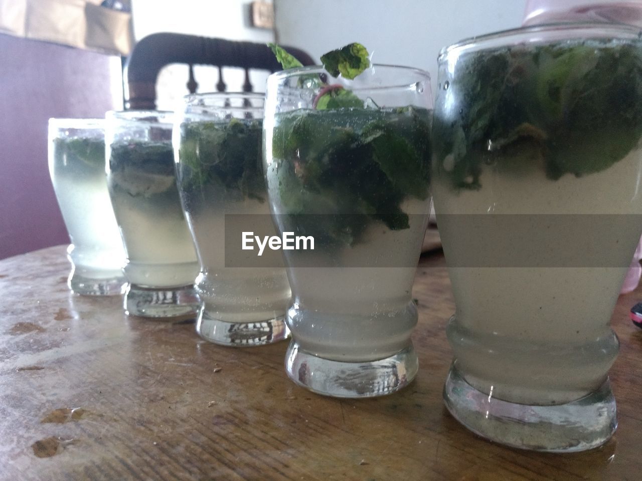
Estimate how far from the lens the glass of mint drink located at 350,219 is. Report lengths in millimeters.

The depth of the glass of mint drink located at 350,219 is 279mm.

Checking: how far is the green mint sprig located at 334,66 from my camera right now? Report lengths in millimeters.

The camera sees the green mint sprig located at 334,66 at a depth of 281mm.

The surface at 164,258 vs the surface at 507,333: how much deeper into the scene is the first? Report lengths in millimeters.

From the viewpoint, the surface at 164,258 is farther than the surface at 507,333 by approximately 152mm.

So how far is the surface at 164,258 from the surface at 634,163? Report lengths in millimeters.

Straight-line distance, the surface at 164,258 to the surface at 634,163: 254mm.

